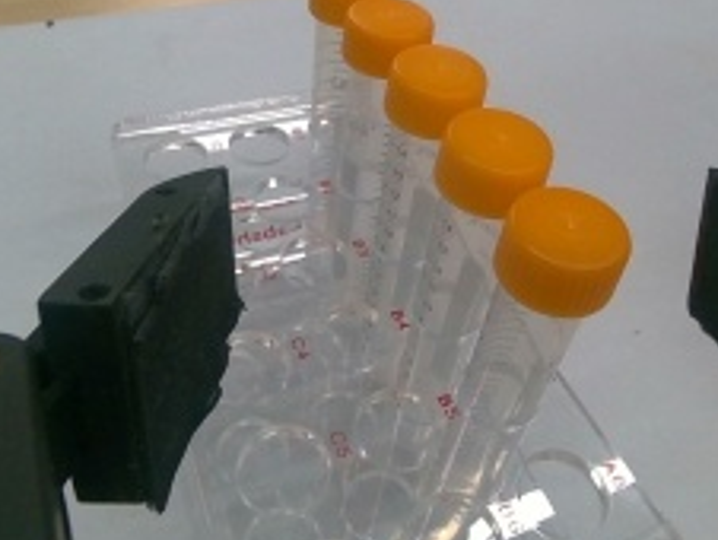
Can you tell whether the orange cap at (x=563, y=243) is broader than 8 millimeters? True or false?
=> true
